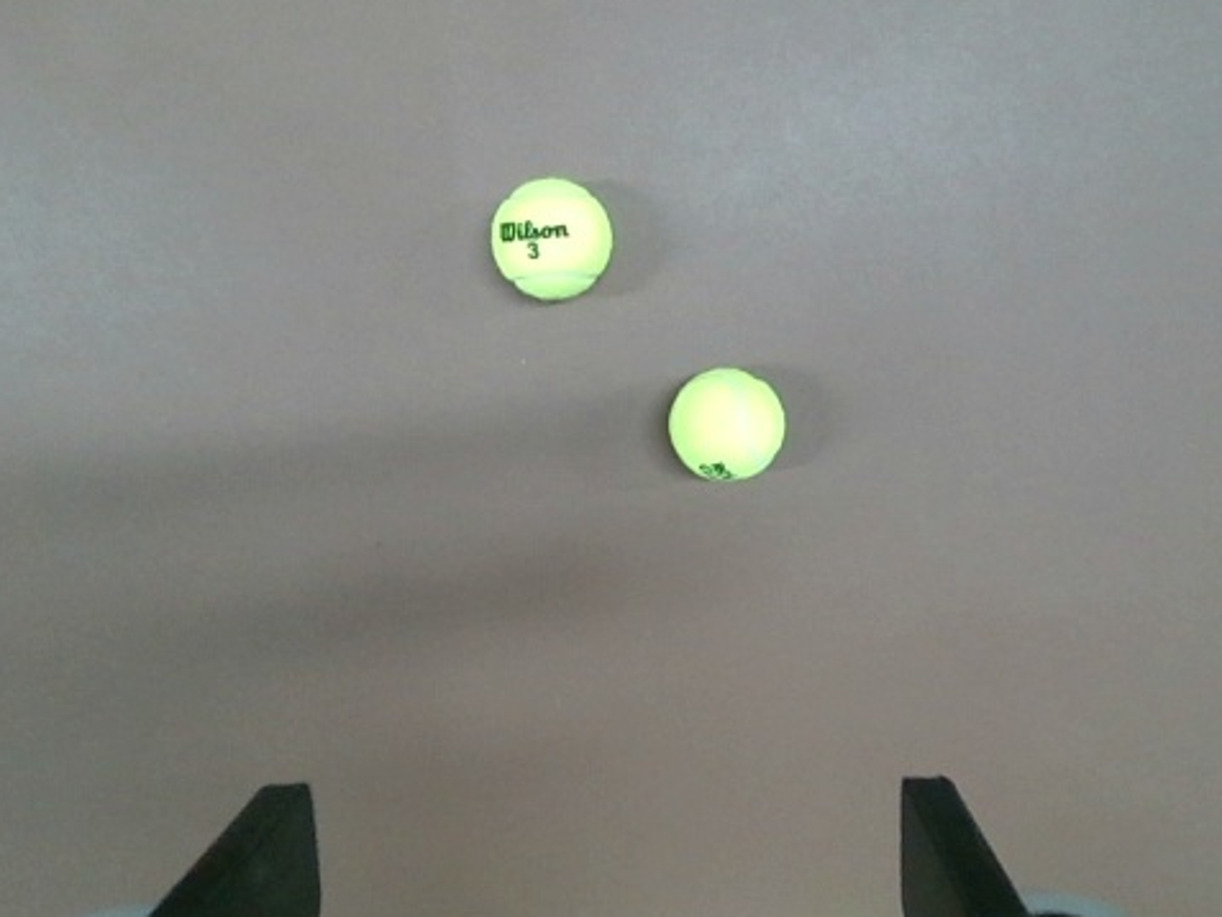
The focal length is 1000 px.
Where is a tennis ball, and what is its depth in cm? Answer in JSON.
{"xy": [552, 229], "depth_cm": 54.1}
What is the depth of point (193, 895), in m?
0.115
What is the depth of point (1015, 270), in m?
0.604
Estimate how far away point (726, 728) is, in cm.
66.0
